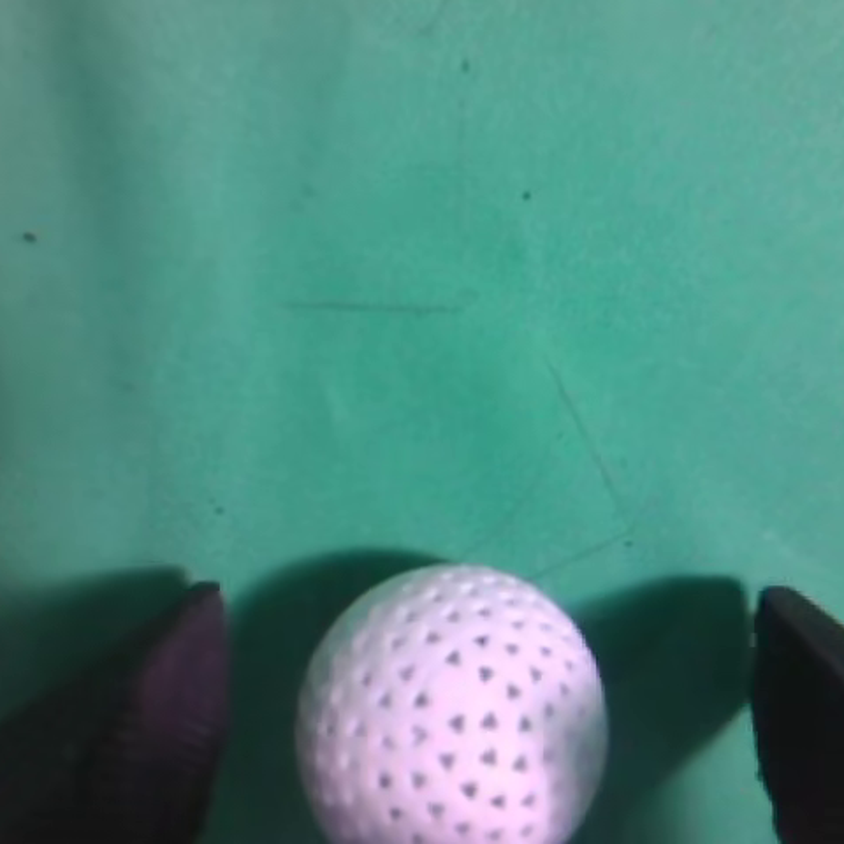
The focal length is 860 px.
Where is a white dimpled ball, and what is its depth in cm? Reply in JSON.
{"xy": [454, 721], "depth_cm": 10.5}
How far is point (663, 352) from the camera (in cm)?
13.2
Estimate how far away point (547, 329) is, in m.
0.133
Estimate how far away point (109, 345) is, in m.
0.136
